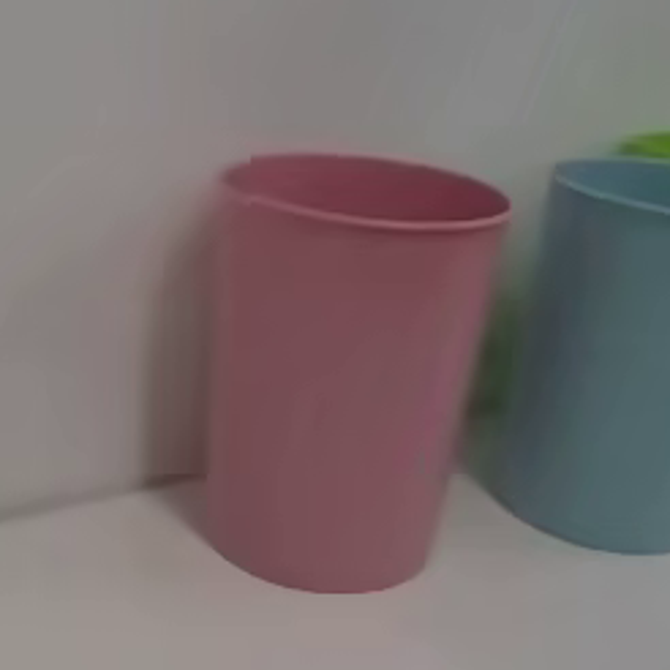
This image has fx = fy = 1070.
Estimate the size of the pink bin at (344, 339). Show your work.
True span ≈ 26.5 cm
Opposite edges: (339, 589), (367, 159)
Span in the image = √((367 − 339)² + (589 − 159)²) = 431 px
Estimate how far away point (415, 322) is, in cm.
55.4
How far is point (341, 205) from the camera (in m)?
0.669
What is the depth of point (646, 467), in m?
0.662
